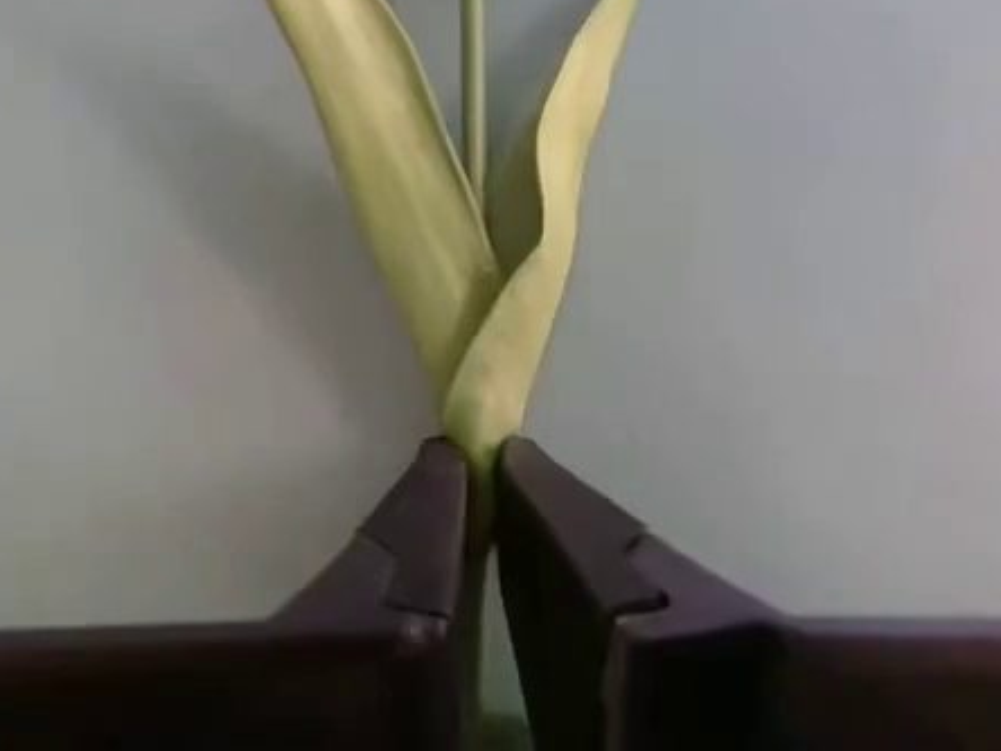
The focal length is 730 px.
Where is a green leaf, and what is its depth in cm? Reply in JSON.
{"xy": [418, 213], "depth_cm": 10.6}
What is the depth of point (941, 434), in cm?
10.1
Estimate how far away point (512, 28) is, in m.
0.12
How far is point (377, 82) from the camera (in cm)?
10.7
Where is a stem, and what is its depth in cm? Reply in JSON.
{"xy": [479, 156], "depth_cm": 11.5}
